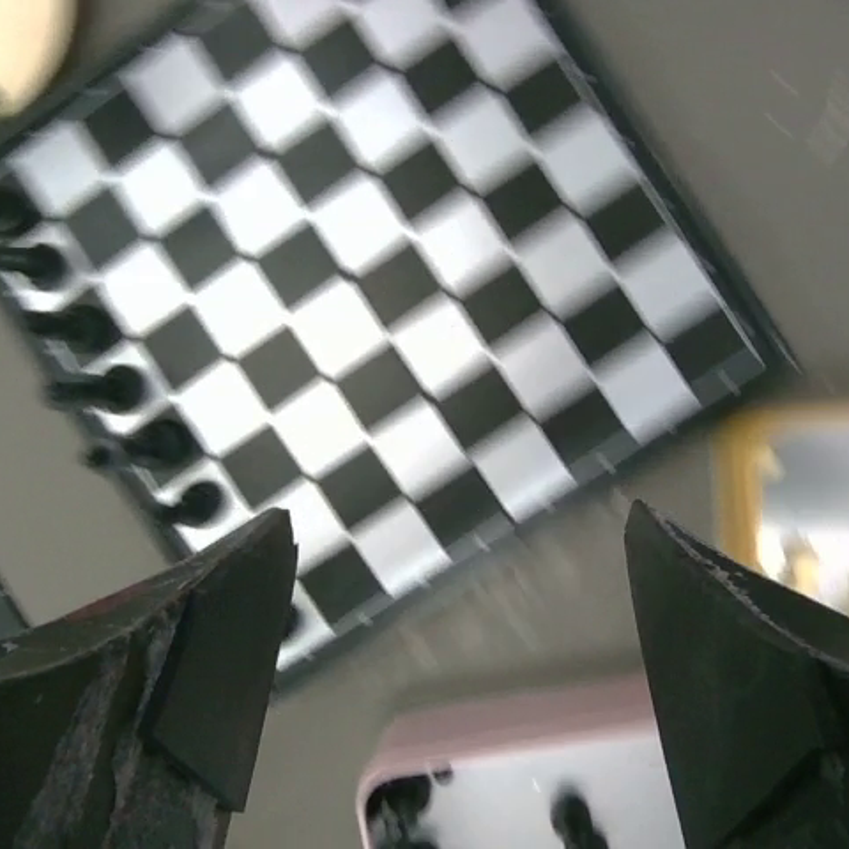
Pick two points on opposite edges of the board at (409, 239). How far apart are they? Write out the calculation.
True span ≈ 29.4 cm
Edges: (110, 439), (611, 106)
Apparent span = √((611 - 110)² + (439 - 106)²) = 602 px
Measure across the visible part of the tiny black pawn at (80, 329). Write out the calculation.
True span ≈ 4.5 cm
Edges: (29, 329), (117, 329)
Apparent span = 117 - 29 = 88 px
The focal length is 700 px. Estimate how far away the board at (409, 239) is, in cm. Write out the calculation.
Depth = focal length × true span / apparent span = 700 × 29.4 / 602 = 34.2 cm
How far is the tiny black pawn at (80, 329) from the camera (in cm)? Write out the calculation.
Depth = focal length × true span / apparent span = 700 × 4.5 / 88 = 35.8 cm
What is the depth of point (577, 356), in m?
0.334
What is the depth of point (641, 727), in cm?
31.6
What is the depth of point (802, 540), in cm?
35.2
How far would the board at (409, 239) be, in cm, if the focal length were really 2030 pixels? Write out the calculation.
Depth = focal length × true span / apparent span = 2030 × 29.4 / 602 = 99.1 cm
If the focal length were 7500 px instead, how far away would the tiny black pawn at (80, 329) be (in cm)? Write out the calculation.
Depth = focal length × true span / apparent span = 7500 × 4.5 / 88 = 383.5 cm
